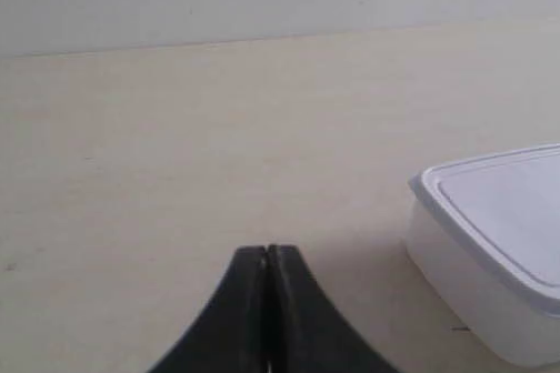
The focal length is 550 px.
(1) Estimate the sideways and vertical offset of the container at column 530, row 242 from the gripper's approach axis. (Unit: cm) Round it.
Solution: right by 16 centimetres and down by 10 centimetres
